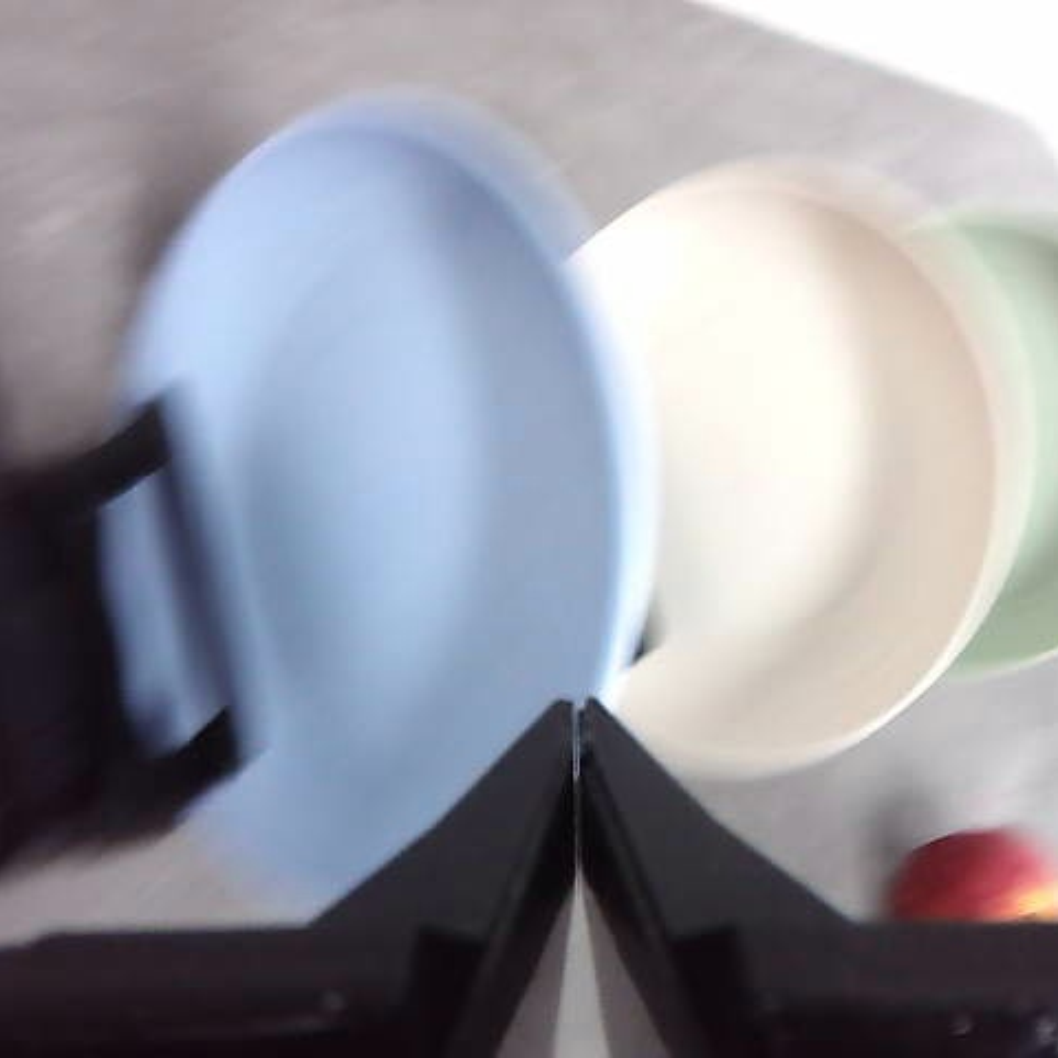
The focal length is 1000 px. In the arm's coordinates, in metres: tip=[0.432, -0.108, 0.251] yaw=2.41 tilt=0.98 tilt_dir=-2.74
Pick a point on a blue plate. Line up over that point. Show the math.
Blue plate: at (411, 450)
Spot straight below the gripper: (155, 954)
Gap right in the picture: about 0.016 m
Gap up in the picture: about 0.114 m
Picture right, in the arm's axes = (cos(yaw), sin(yaw)) = (cos(2.41), sin(2.41)) = (-0.744, 0.668)
Picture up, in the arm's axes = (-sin(yaw), cos(yaw)) = (-0.668, -0.744)
Move = gap right * picture right + gap up * picture up = 0.016 * (-0.744, 0.668) + 0.114 * (-0.668, -0.744) = (-0.088, -0.074) m
New position = tip + move = (0.432, -0.108) + (-0.088, -0.074) = (0.344, -0.182) m
Length of the move = sqrt((-0.088)^2 + (-0.074)^2) = 0.115 m
Lined up to begin with (within 0.02 m)? 0.115 >= 0.02, so no
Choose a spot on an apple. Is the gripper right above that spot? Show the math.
Apple: at (973, 876)
Spot straight below the gripper: (155, 954)
Gap right in the picture: about 0.325 m
Gap up in the picture: about 0.044 m
Picture right, in the arm's axes = (cos(yaw), sin(yaw)) = (cos(2.41), sin(2.41)) = (-0.744, 0.668)
Picture up, in the arm's axes = (-sin(yaw), cos(yaw)) = (-0.668, -0.744)
Move = gap right * picture right + gap up * picture up = 0.325 * (-0.744, 0.668) + 0.044 * (-0.668, -0.744) = (-0.271, 0.184) m
New position = tip + move = (0.432, -0.108) + (-0.271, 0.184) = (0.161, 0.076) m
Length of the move = sqrt((-0.271)^2 + 0.184^2) = 0.328 m
Lined up (within 0.02 m)? 0.328 >= 0.02, so no
